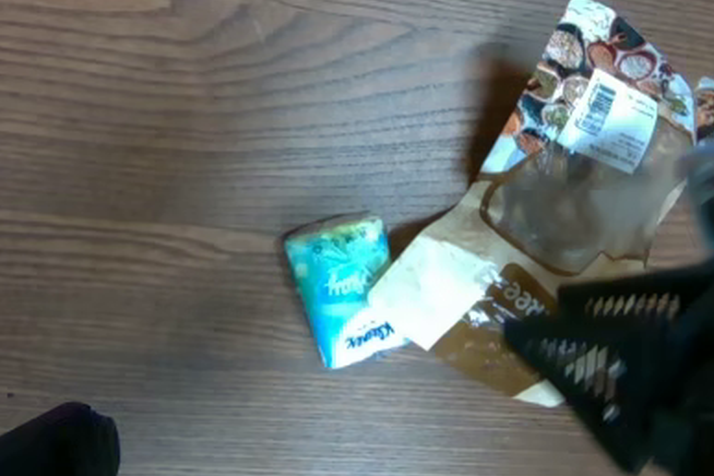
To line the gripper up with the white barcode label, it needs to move 4.1 in right.
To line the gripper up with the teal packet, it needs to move 1.2 in left.
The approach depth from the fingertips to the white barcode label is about 8.5 in.
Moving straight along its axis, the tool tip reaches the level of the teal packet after 8.0 in.
